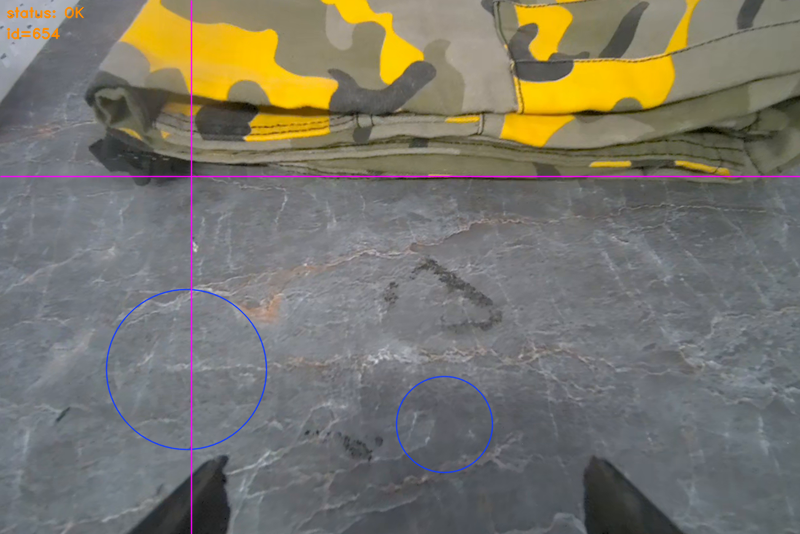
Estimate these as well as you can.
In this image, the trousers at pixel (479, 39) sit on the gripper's right.
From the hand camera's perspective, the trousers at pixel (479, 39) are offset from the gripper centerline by 8.2 centimetres up.
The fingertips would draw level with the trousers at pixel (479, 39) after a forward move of 17.4 centimetres.
